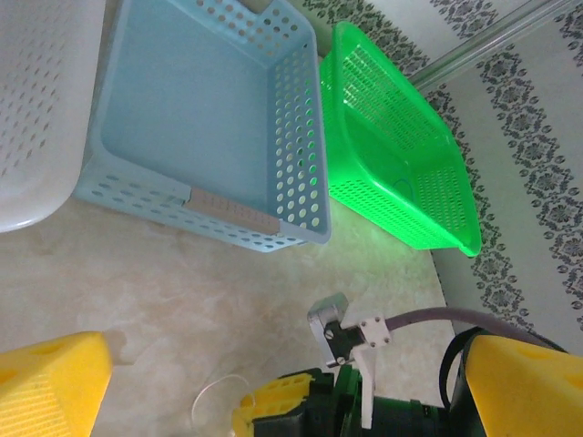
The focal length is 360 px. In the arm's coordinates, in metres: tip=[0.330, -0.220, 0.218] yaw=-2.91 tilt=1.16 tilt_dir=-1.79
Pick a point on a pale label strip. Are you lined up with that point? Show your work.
Pale label strip: at (232, 208)
Spot straight below the gripper: (55, 390)
Gap right in the image ≈ 0.055 m
Gap up in the image ≈ 0.117 m
Image right, in the arm's axes = (cos(yaw), sin(yaw)) = (cos(-2.91), sin(-2.91)) = (-0.973, -0.230)
Image up, in the arm's axes = (-sin(yaw), cos(yaw)) = (0.230, -0.973)
Move = gap right × image right + gap up × image up = 0.055 × (-0.973, -0.230) + 0.117 × (0.230, -0.973) = (-0.027, -0.126) m
Goal = tip + move = (0.330, -0.220) + (-0.027, -0.126) = (0.303, -0.346) m
Length of the move = √((-0.027)² + (-0.126)²) = 0.129 m
Lined up (within 0.02 m)? 0.129 ≥ 0.02, so no
